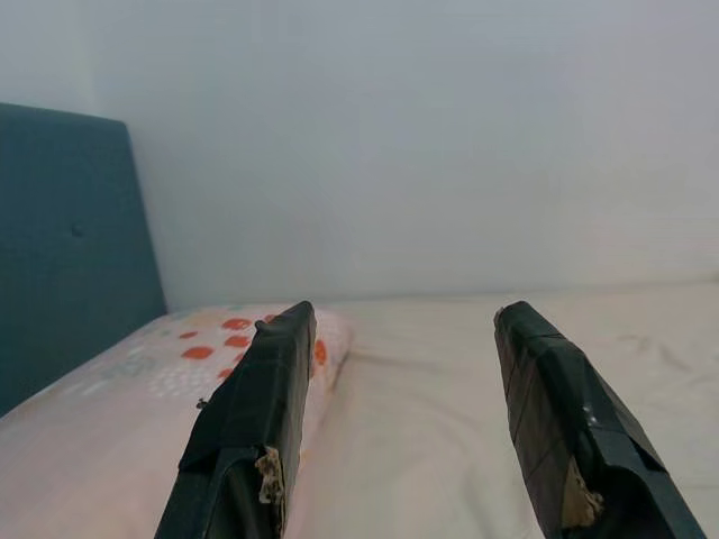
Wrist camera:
Of the spot at x=413, y=186 and the spot at x=153, y=371, the more distant from the viewpoint is the spot at x=413, y=186.
The z-distance from the camera to the spot at x=680, y=170 is 88 cm.
Relative to the camera, the spot at x=373, y=305 sits at a depth of 94 cm.
The image puts the spot at x=367, y=85 at a depth of 88 cm.
The distance from the spot at x=680, y=170 to the spot at x=713, y=179 is 7 cm.
